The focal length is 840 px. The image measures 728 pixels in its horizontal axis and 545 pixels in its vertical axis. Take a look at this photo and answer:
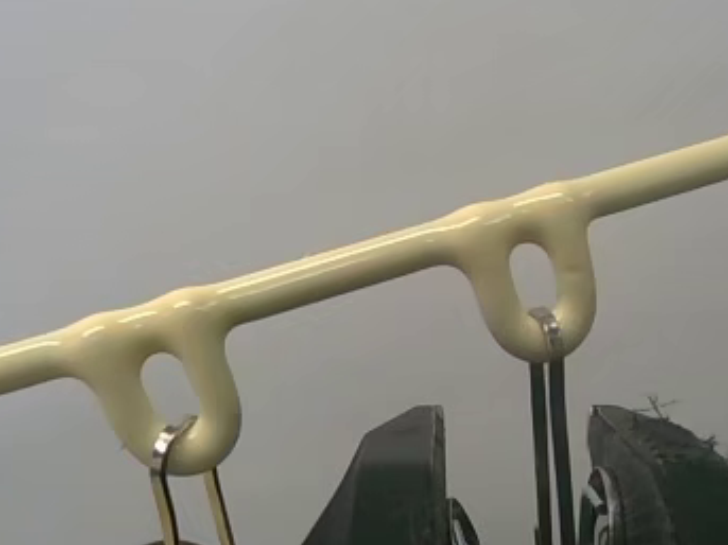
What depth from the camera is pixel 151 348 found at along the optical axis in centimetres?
10.8

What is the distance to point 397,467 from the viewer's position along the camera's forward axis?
0.082m

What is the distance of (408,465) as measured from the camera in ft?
0.270

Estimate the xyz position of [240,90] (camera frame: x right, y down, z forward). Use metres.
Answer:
(-0.113, -0.168, 0.813)

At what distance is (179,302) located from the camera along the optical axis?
106 mm

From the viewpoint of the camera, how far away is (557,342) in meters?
0.113

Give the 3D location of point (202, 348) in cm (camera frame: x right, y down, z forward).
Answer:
(-2.0, 1.0, 10.8)

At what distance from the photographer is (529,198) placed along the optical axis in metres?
0.107

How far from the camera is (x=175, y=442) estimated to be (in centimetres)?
11.4

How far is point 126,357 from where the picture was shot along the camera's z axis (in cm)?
10.7

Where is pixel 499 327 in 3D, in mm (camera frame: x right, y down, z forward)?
(18, 7, 112)

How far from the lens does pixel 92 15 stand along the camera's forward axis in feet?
2.585
